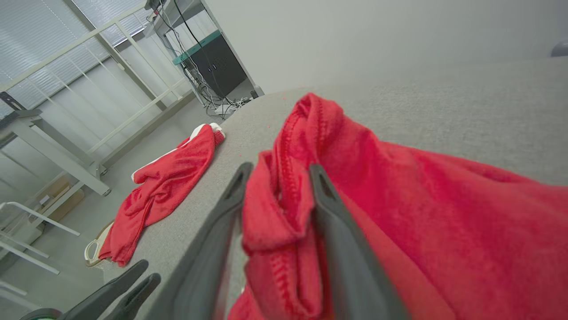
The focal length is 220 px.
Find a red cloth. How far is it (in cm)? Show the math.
Location: (168, 178)
Endpoints: (99, 253), (211, 127)
Span in pixels = sqrt((211 - 99)**2 + (253 - 127)**2) = 169 px
True span ~ 27.6 cm
Depth = focal length * true span / span in pixels = 220 * 27.6 / 169 = 35.9 cm
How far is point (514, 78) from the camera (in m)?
0.208
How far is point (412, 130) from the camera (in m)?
0.214
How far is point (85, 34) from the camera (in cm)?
215.8
